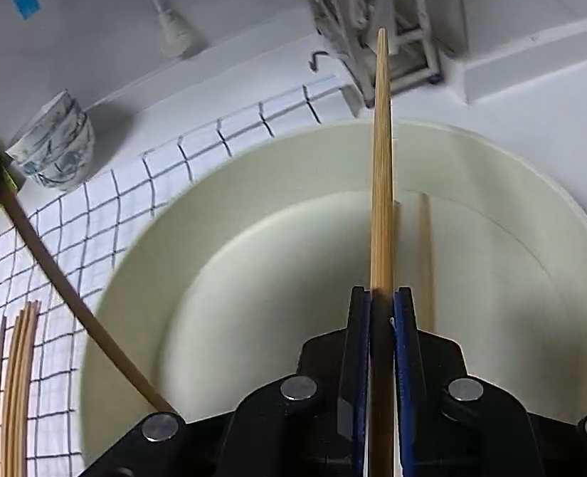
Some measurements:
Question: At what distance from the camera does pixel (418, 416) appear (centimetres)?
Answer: around 7.3 centimetres

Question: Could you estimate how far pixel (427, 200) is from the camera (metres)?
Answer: around 0.281 metres

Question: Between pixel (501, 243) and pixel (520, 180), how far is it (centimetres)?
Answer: around 4.7 centimetres

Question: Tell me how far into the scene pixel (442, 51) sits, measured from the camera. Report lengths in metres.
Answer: around 0.366 metres

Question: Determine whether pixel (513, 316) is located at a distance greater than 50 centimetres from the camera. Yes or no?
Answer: no

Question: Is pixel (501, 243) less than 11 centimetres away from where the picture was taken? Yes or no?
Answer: no

